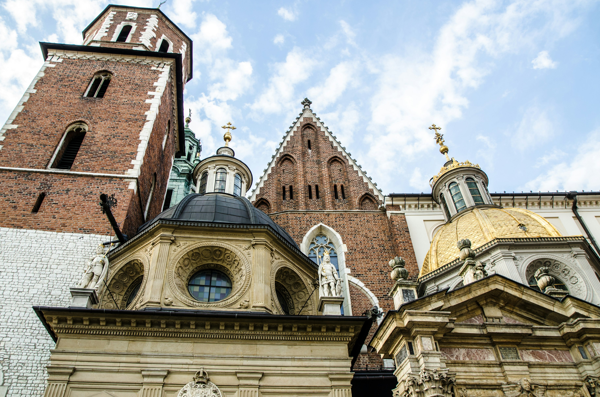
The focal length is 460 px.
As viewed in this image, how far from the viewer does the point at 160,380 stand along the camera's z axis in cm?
880

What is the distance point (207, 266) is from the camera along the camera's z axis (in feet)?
40.1

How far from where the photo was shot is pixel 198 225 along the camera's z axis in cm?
1223

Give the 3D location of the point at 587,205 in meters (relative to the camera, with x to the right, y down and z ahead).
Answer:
(12.83, 0.32, 20.85)

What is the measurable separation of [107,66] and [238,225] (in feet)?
39.4

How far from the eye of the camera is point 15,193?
556 inches

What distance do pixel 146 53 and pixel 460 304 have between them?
17510mm

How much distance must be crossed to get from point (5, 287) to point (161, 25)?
17.4 meters

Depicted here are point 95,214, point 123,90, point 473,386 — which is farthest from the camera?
point 123,90

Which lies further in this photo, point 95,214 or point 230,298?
point 95,214

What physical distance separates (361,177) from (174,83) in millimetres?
10189

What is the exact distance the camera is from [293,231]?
1751 cm

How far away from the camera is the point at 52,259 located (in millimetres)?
12569

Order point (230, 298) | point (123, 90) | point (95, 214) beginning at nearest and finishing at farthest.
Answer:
point (230, 298)
point (95, 214)
point (123, 90)

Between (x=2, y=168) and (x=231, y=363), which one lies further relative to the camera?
(x=2, y=168)

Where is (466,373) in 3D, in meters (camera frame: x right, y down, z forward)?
(3.23, 3.40, 9.00)

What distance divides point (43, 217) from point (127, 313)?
6.21m

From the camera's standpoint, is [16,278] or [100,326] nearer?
[100,326]

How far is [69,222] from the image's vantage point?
1361cm

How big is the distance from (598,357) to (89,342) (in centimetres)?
1009

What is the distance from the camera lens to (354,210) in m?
18.7

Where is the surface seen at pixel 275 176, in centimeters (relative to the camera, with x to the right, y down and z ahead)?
(-107, -93, 2000)

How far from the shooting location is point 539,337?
376 inches
